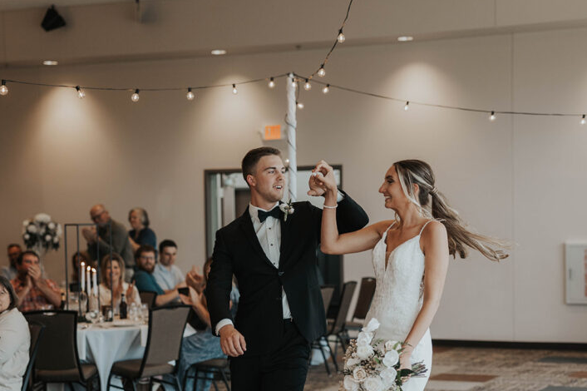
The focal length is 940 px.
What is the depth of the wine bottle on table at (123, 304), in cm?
817.2
